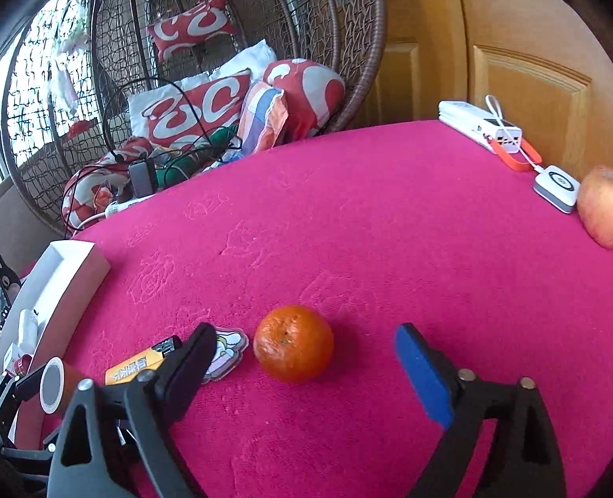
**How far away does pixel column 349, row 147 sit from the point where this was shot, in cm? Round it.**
About 30cm.

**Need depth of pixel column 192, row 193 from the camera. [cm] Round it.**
About 30cm.

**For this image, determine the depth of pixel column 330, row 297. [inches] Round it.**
About 6in.

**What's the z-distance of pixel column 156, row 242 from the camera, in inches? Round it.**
About 10in.

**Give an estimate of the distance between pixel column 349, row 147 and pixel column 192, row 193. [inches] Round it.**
About 9in.

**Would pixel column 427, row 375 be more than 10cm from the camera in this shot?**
No.

